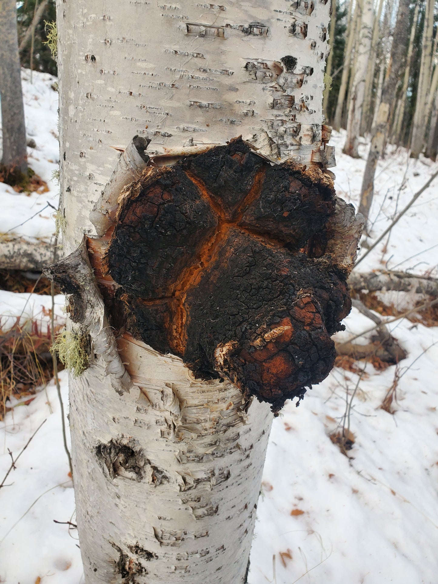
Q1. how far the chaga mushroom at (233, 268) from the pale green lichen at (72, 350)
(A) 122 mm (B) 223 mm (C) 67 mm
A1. (B)

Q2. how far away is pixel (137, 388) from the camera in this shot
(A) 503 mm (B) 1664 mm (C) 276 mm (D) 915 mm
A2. (A)

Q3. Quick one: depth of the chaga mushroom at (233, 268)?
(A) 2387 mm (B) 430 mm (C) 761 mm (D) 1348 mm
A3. (B)

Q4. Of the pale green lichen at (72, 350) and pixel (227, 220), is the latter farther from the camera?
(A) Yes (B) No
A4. (B)

